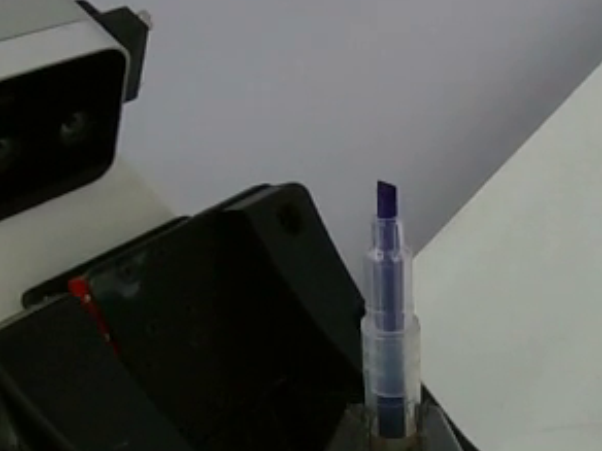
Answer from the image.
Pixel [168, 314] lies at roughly 196 mm from the camera.
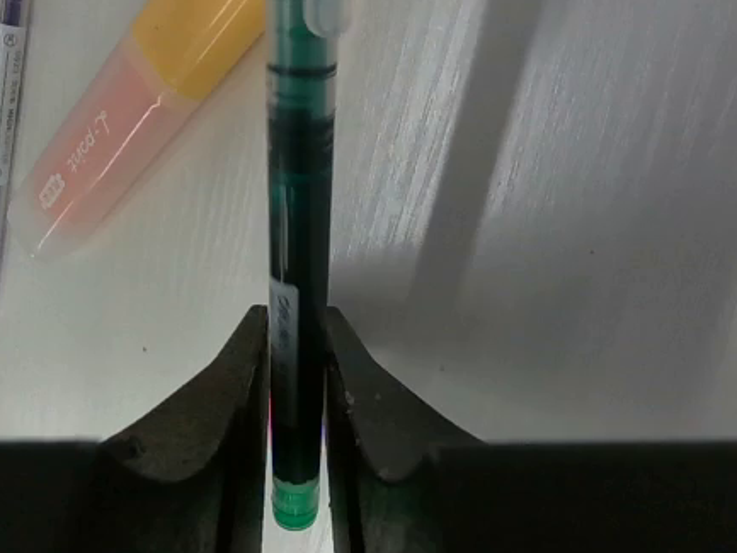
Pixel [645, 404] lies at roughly 127 mm from the camera.
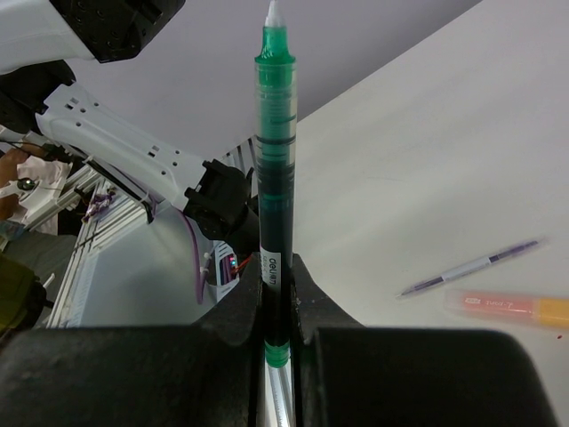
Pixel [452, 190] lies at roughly 418 mm from the camera.
